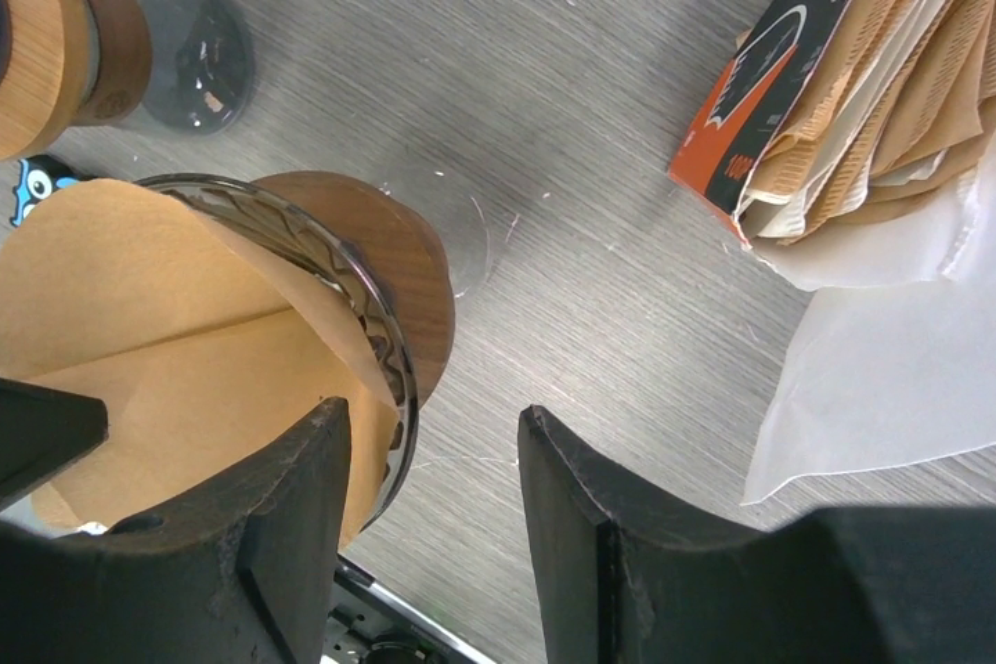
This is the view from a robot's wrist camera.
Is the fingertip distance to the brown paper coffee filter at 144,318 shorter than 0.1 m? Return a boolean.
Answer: true
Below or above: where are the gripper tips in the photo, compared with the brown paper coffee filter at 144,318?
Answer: below
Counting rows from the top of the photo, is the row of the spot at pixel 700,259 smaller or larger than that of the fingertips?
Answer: smaller
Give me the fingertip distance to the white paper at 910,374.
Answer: 4.3 in
